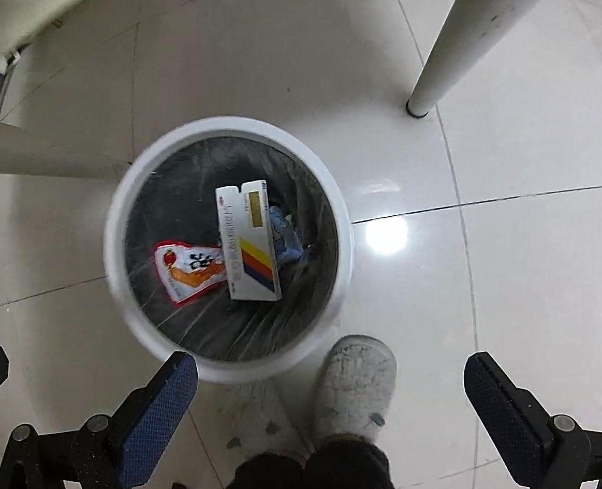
pixel (484, 73) distance from viewpoint = 48.8 cm
farther of the red-and-white snack pouch @ (188, 271) and pixel (532, 167) = Pixel (532, 167)
range to pixel (200, 89) = 54.5 cm
depth of pixel (283, 308) = 38.4 cm
pixel (131, 105) depth value = 56.3 cm
farther object (pixel (203, 277) | pixel (545, 48)) = Pixel (545, 48)
